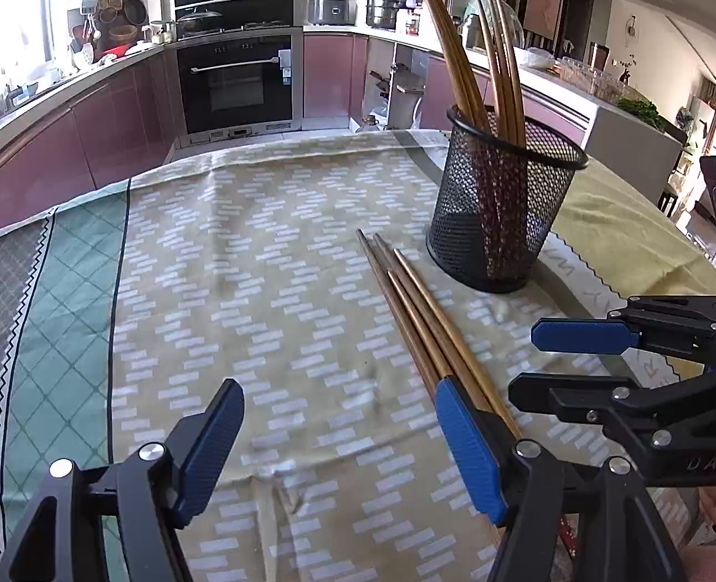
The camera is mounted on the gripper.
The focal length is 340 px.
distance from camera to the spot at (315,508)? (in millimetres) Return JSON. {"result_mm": 115}
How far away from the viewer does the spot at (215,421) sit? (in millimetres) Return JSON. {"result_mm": 86}
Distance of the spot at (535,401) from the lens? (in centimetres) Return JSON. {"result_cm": 12.1}
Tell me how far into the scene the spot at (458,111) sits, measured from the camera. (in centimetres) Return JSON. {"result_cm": 17.9}
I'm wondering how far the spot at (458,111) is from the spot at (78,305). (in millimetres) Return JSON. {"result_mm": 269}
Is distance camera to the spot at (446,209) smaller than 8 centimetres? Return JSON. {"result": false}
